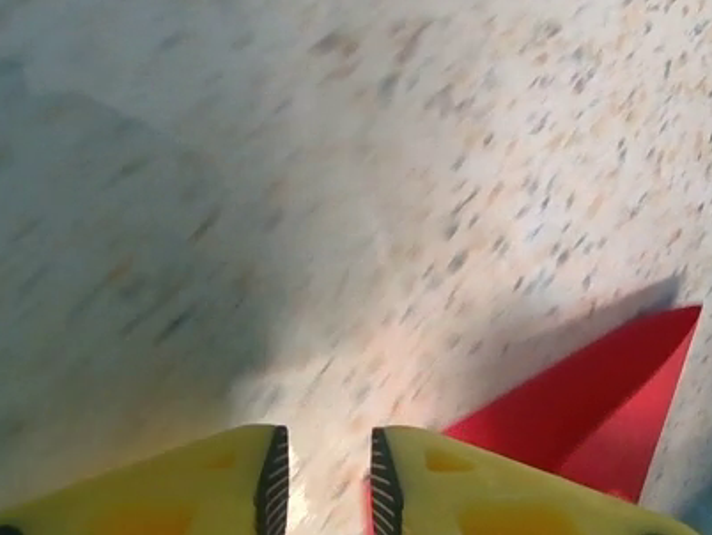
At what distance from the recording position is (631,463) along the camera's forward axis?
0.546ft

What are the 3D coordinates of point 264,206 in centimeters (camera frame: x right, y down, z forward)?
(-1.1, -0.8, 8.5)

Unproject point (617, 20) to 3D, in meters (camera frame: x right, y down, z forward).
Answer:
(0.042, -0.040, 0.110)

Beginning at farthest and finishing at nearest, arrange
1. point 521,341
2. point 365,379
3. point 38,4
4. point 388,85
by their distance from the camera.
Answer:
point 521,341
point 365,379
point 388,85
point 38,4

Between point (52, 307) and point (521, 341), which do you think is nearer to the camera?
point (52, 307)

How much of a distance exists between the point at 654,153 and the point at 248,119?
9.1cm

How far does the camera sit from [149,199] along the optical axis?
0.247ft

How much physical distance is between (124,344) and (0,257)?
0.063ft

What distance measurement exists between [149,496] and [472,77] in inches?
2.66

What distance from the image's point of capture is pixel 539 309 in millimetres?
135

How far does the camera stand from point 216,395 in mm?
95

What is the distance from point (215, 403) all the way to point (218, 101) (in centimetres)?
4.2

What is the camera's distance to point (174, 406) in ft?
0.299

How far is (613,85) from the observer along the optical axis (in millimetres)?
118

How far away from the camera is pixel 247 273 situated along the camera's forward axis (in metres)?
0.088

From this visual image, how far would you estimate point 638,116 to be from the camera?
0.126 metres

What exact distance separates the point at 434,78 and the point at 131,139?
42 millimetres

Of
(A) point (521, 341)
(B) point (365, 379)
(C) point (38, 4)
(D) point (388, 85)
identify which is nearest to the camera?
(C) point (38, 4)

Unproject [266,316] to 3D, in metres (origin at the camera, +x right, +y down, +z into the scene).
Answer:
(-0.012, 0.006, 0.094)

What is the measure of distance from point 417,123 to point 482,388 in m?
0.061

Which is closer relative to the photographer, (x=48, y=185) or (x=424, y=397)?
(x=48, y=185)

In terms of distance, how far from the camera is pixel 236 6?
0.233ft

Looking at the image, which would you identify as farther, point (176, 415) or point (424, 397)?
point (424, 397)
